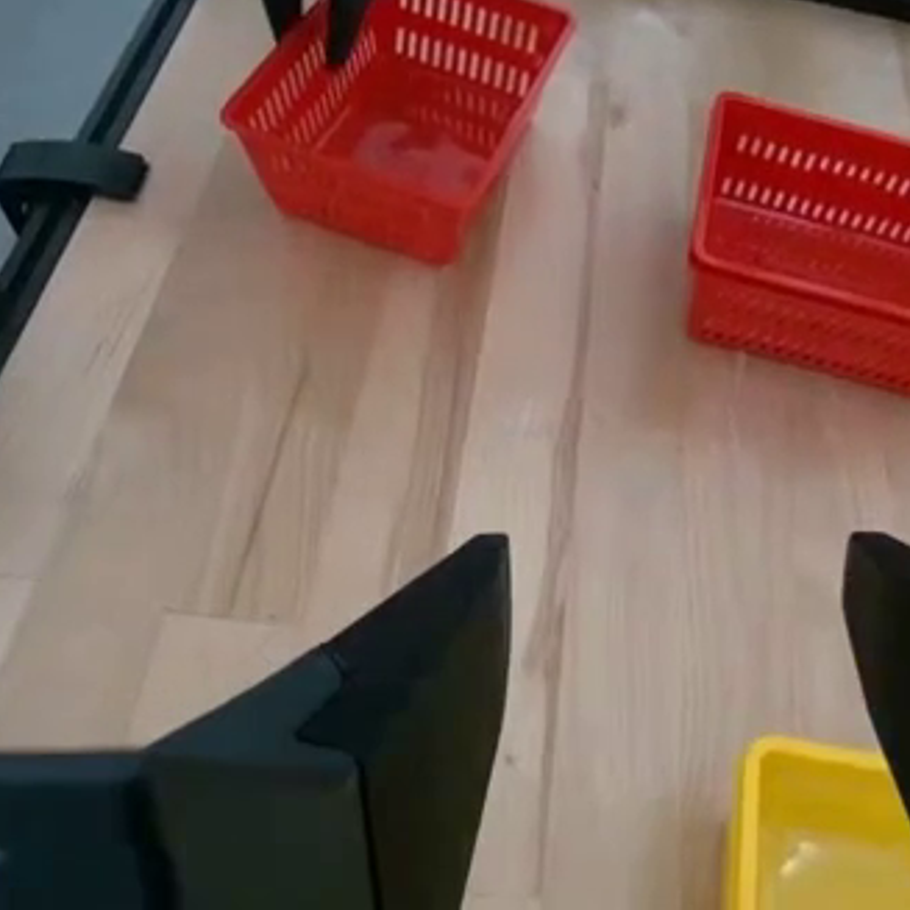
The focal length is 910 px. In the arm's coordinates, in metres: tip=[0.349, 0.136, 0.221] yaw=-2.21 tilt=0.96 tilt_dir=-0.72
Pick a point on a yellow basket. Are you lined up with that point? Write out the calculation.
Yellow basket: pixel (825, 852)
Spot straight below the gripper: (541, 856)
Offset right in the image: about 0.095 m
Offset up in the image: about 0.002 m
Image right, in the arm's axes = (cos(yaw), sin(yaw)) = (cos(-2.21), sin(-2.21)) = (-0.597, -0.803)
Image up, in the arm's axes = (-sin(yaw), cos(yaw)) = (0.803, -0.597)
Move = offset right * image right + offset up * image up = 0.095 * (-0.597, -0.803) + 0.002 * (0.803, -0.597) = (-0.055, -0.077) m
New position = tip + move = (0.349, 0.136) + (-0.055, -0.077) = (0.294, 0.059) m
Length of the move = sqrt((-0.055)^2 + (-0.077)^2) = 0.095 m
Lined up (within 0.02 m)? 0.095 >= 0.02, so no
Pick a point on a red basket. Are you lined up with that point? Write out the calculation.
Red basket: pixel (861, 268)
Spot straight below the gripper: (541, 856)
Offset right in the image: about 0.153 m
Offset up in the image: about 0.275 m
Image right, in the arm's axes = (cos(yaw), sin(yaw)) = (cos(-2.21), sin(-2.21)) = (-0.597, -0.803)
Image up, in the arm's axes = (-sin(yaw), cos(yaw)) = (0.803, -0.597)
Move = offset right * image right + offset up * image up = 0.153 * (-0.597, -0.803) + 0.275 * (0.803, -0.597) = (0.129, -0.287) m
New position = tip + move = (0.349, 0.136) + (0.129, -0.287) = (0.478, -0.151) m
Length of the move = sqrt(0.129^2 + (-0.287)^2) = 0.315 m
Lined up (within 0.02 m)? 0.315 >= 0.02, so no
